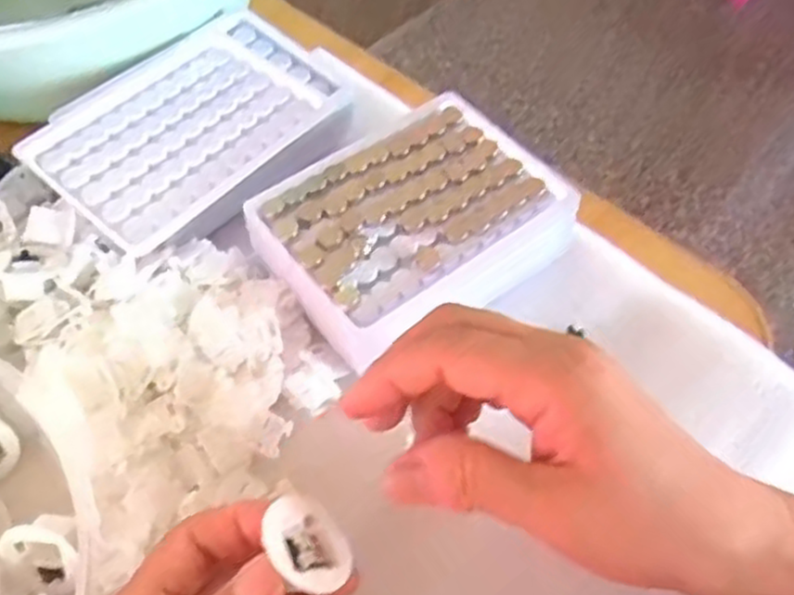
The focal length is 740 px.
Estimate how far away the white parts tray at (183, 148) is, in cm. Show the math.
Opposite edges: (81, 213), (308, 53)
Physical span ≈ 14.3 cm
Span in the image = sqrt((308 - 81)^2 + (213 - 53)^2) = 278 px
Distance = focal length * physical span / span in the image = 740 * 14.3 / 278 = 38.1 cm
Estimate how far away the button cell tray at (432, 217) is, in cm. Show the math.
Opposite edges: (313, 325), (569, 182)
Physical span ≈ 14.1 cm
Span in the image = sqrt((569 - 313)^2 + (325 - 182)^2) = 293 px
Distance = focal length * physical span / span in the image = 740 * 14.1 / 293 = 35.6 cm
